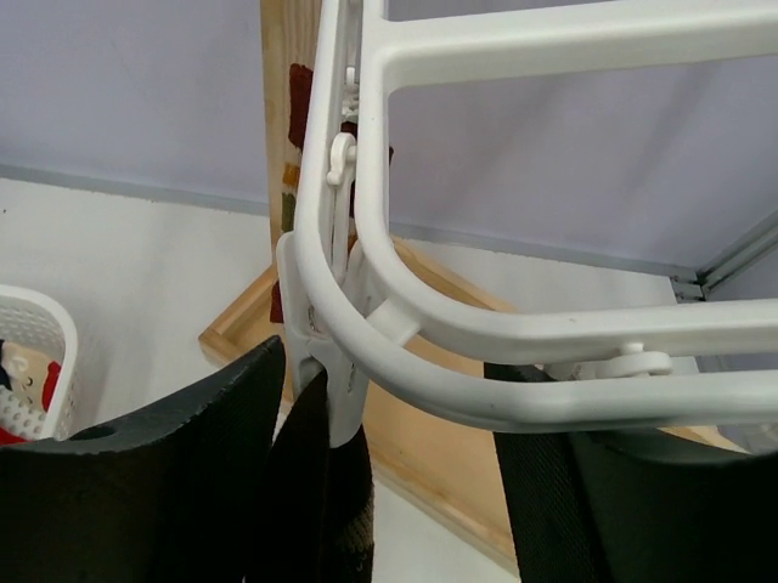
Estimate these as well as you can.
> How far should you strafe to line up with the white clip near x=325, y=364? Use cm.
From here, 1.7 cm to the left.
